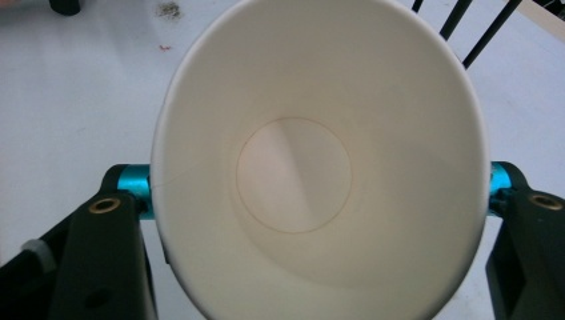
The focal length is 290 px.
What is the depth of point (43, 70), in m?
0.247
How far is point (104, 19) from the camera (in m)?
0.281
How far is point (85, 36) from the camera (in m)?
0.269
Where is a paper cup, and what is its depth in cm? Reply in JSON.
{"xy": [320, 160], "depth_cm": 11.3}
